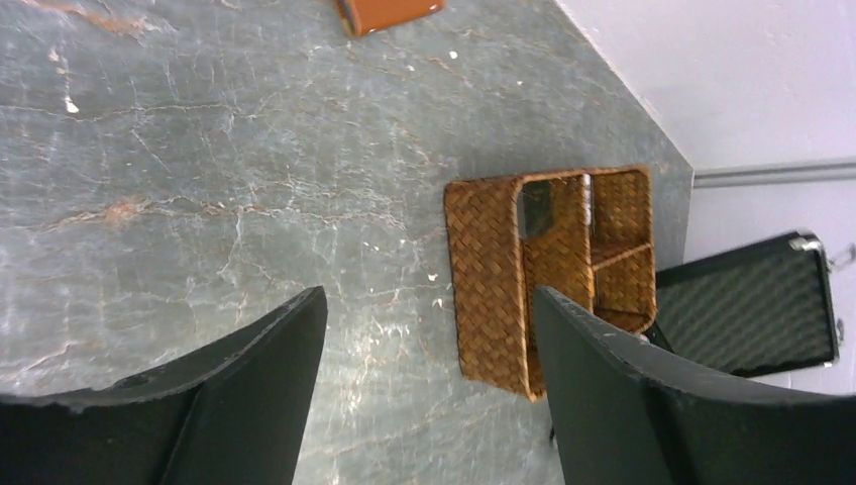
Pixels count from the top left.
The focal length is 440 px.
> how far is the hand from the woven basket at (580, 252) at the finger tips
0.303 meters
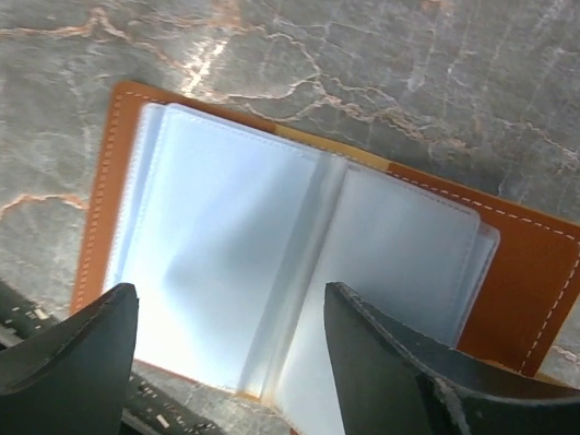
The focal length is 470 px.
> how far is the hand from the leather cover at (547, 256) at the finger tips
0.098 meters
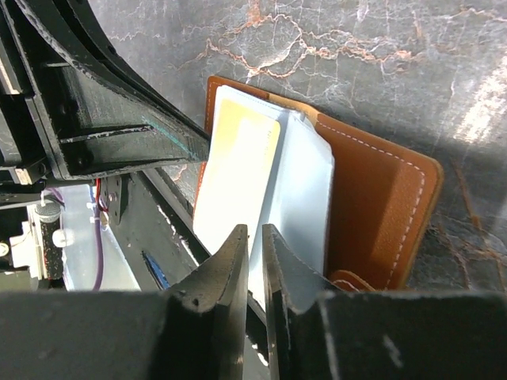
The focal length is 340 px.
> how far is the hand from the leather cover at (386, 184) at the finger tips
0.060 meters
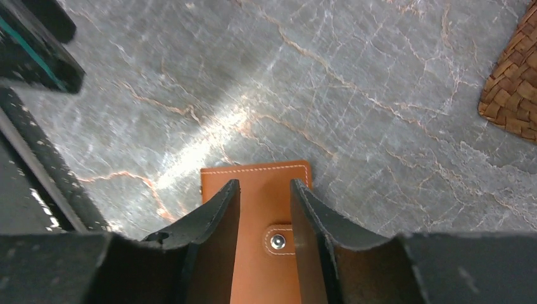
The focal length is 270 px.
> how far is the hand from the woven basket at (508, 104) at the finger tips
0.150 meters
